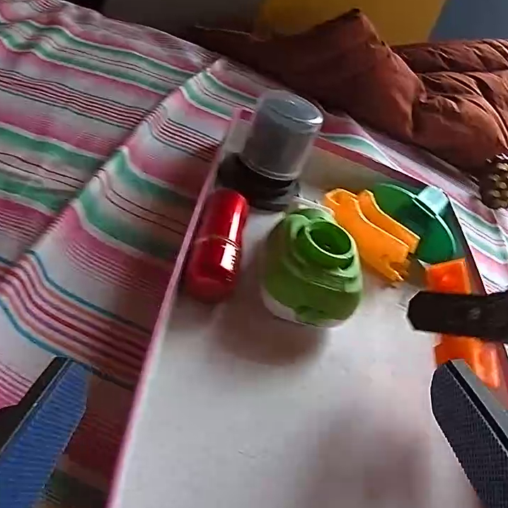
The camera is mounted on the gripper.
Do you think the yellow clip at (385, 253) or the red cylinder at (216, 250) is closer to the camera? Answer: The red cylinder
Depth of the pink-rimmed tray at (290, 467) from the viewer, in centimeters? Answer: 16 centimetres
Judging from the image, how far is the red cylinder at (216, 250) from the yellow clip at (385, 253), in centimeters? Answer: 12 centimetres
Could a parallel gripper set to 1 centimetre close around the red cylinder at (216, 250)? Return a boolean. Answer: False
